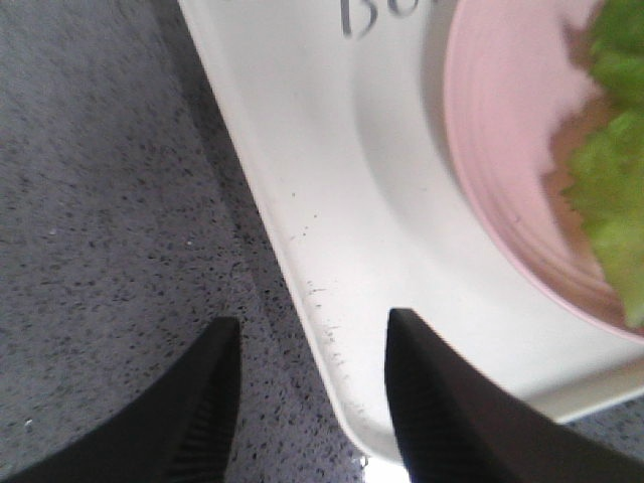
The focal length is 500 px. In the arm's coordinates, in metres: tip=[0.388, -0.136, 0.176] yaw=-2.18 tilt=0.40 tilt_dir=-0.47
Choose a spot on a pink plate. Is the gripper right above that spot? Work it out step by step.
Pink plate: at (524, 103)
Spot straight below the gripper: (320, 291)
Offset right in the image ≈ 0.086 m
Offset up in the image ≈ 0.082 m
Image right, in the arm's axes = (cos(yaw), sin(yaw)) = (cos(-2.18), sin(-2.18)) = (-0.572, -0.820)
Image up, in the arm's axes = (-sin(yaw), cos(yaw)) = (0.820, -0.572)
Move = offset right · image right + offset up · image up = 0.086 · (-0.572, -0.820) + 0.082 · (0.820, -0.572) = (0.018, -0.117) m
Target = tip + move = (0.388, -0.136) + (0.018, -0.117) = (0.406, -0.253) m
Length of the move = √(0.018² + (-0.117)²) = 0.118 m
Lined up (within 0.02 m)? 0.118 ≥ 0.02, so no
